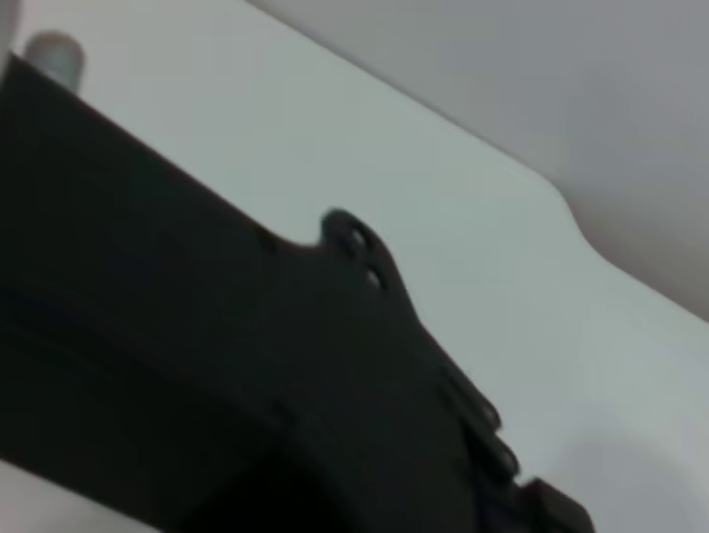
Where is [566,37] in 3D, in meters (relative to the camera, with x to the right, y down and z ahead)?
(0.082, -0.090, 0.446)

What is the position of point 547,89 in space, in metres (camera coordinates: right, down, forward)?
(0.079, -0.073, 0.469)

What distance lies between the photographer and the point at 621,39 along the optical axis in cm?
42.5

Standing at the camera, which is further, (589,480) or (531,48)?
(531,48)

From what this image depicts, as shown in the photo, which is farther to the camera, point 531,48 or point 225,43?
point 225,43

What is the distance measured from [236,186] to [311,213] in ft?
0.12

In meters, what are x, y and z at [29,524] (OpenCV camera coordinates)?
(-0.098, 0.078, 0.368)

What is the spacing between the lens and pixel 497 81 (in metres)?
0.49

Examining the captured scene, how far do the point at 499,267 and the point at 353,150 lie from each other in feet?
0.31

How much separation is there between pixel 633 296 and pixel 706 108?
0.262 feet

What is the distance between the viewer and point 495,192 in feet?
1.61

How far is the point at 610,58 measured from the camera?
0.43m

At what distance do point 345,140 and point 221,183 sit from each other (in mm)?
60

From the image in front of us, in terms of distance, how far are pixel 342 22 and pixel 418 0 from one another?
61 mm

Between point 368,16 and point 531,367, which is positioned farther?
point 368,16

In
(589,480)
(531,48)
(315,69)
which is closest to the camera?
(589,480)

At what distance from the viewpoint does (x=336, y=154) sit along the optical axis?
508 mm

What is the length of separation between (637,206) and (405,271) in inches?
3.90

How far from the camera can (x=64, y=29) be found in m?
0.58

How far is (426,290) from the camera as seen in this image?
0.45m

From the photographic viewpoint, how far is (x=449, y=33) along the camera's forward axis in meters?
0.50

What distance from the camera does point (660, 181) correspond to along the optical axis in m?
0.45

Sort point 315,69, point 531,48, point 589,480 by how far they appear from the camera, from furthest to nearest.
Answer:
point 315,69 → point 531,48 → point 589,480
